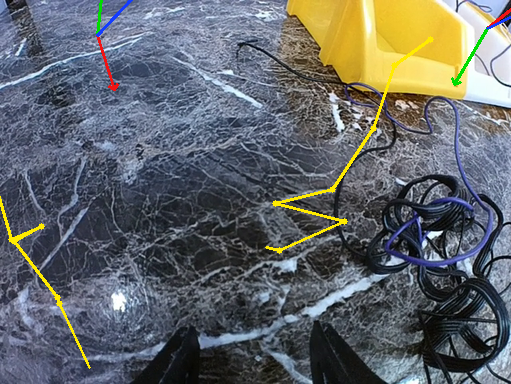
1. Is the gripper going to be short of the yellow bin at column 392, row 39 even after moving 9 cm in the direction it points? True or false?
true
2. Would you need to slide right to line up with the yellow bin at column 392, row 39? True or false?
true
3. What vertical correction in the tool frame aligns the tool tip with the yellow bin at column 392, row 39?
It's 14.2 cm up.
